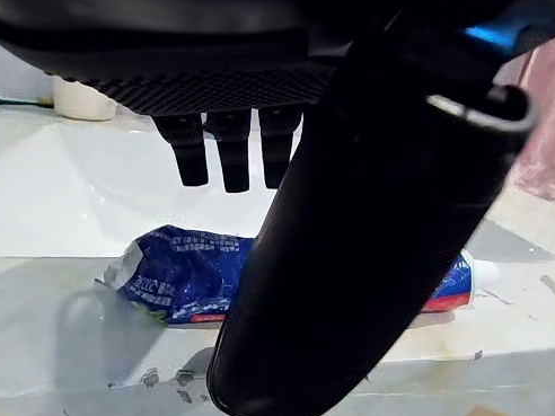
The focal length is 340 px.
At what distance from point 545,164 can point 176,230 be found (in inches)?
30.74

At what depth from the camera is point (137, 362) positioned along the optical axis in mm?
110

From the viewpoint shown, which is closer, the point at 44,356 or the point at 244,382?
the point at 244,382

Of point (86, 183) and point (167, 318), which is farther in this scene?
point (86, 183)

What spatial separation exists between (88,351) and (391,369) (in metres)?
0.109

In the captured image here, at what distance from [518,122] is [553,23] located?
0.023 m

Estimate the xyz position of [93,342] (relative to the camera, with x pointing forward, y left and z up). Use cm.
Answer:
(11.4, 6.2, -4.5)

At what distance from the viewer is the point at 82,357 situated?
0.354 feet

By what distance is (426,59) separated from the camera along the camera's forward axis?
4.6 centimetres

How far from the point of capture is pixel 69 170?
0.393 meters

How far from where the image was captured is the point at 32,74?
0.458 m

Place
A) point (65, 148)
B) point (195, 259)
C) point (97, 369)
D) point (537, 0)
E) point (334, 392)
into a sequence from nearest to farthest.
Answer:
point (537, 0), point (334, 392), point (97, 369), point (195, 259), point (65, 148)

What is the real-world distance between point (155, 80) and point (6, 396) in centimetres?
9.8

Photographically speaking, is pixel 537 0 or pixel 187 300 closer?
pixel 537 0

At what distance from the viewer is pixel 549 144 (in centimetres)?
65.1

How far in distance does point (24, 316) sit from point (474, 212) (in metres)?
0.143

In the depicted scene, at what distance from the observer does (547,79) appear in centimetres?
60.4

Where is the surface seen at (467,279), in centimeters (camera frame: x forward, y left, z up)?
(15.4, -8.6, -3.2)

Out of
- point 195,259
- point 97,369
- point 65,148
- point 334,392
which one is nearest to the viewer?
point 334,392

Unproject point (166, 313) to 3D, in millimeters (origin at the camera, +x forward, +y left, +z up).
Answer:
(123, 40, -39)

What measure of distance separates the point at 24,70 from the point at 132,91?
0.522 m

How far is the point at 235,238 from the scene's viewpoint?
14.5cm

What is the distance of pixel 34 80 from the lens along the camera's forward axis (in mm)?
461
